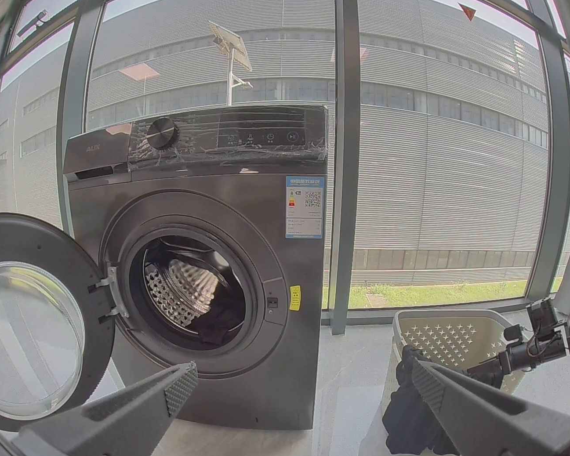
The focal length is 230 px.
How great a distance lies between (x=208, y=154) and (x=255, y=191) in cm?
10.5

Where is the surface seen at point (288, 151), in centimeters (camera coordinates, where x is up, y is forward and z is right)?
(12.9, 37.7, 0.5)

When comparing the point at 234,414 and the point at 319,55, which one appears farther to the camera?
the point at 319,55

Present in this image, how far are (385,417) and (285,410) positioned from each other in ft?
0.896

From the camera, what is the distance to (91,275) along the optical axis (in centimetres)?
40.4

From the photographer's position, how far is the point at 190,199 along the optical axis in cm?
41.4

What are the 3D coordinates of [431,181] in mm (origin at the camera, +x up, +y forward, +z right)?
(235, 966, 693)

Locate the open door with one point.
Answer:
(14,328)

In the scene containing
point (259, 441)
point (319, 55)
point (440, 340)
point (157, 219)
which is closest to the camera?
point (157, 219)

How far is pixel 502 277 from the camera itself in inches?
41.46

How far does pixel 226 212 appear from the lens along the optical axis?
416 mm

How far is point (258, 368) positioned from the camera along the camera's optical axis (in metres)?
0.477

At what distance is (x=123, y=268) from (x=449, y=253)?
1.373 m

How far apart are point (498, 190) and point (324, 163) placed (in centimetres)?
123.0

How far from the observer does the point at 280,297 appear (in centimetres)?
44.4

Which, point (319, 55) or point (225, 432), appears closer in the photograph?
point (225, 432)

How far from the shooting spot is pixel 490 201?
3.170ft

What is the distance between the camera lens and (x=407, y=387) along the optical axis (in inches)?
14.56
